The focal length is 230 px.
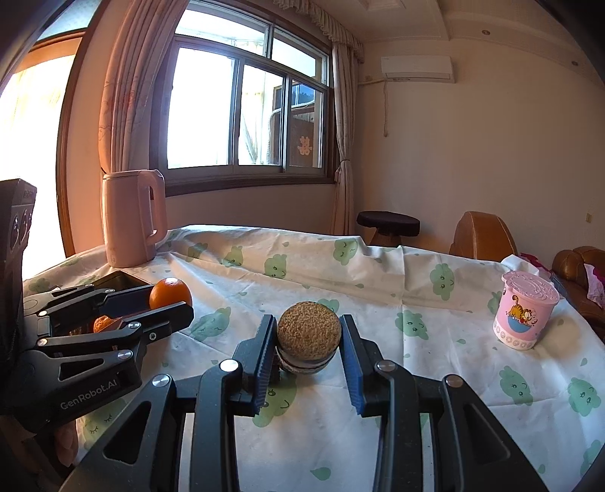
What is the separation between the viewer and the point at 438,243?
212.5 cm

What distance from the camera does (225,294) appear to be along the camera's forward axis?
334 millimetres

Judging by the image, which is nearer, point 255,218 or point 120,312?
point 120,312

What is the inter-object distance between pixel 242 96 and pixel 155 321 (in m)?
1.785

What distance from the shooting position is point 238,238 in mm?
456

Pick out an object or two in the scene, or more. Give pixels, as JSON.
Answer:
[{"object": "pink lidded cup", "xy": [528, 314]}]

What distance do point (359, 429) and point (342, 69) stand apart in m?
2.637

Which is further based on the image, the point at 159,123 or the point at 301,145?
the point at 301,145

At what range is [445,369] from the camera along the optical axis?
7.75 inches

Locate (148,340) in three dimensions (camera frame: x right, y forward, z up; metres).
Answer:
(-0.090, 0.105, -0.045)

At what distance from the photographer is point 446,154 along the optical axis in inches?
71.49

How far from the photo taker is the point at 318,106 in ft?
6.574

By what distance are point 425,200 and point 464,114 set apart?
1048mm

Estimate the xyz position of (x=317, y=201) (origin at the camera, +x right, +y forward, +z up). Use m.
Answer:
(0.124, 2.197, 0.572)

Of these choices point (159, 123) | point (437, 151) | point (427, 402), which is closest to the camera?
point (427, 402)

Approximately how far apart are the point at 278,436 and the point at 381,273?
0.280 meters

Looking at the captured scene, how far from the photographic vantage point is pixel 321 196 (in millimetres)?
2216

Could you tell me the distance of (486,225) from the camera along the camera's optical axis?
3.305ft
